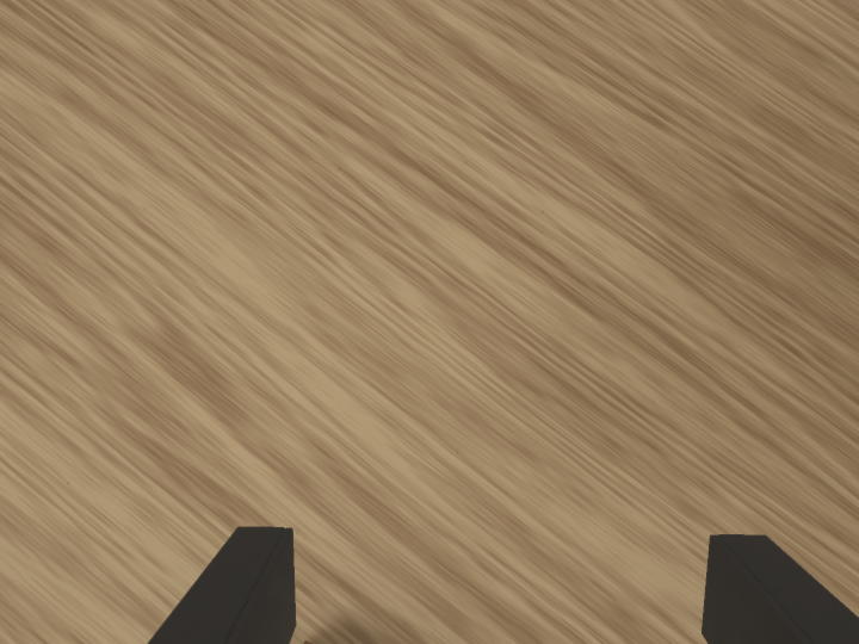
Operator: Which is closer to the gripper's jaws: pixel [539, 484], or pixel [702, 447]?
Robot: pixel [539, 484]
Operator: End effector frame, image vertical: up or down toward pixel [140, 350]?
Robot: up
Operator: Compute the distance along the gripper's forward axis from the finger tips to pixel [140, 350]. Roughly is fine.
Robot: 5 inches
